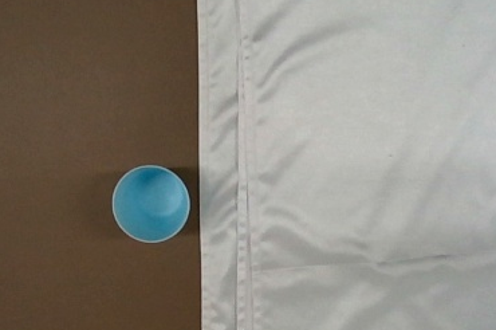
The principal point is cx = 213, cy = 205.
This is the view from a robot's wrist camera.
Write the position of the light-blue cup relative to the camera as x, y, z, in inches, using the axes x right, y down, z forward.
(-2.8, -0.2, 23.4)
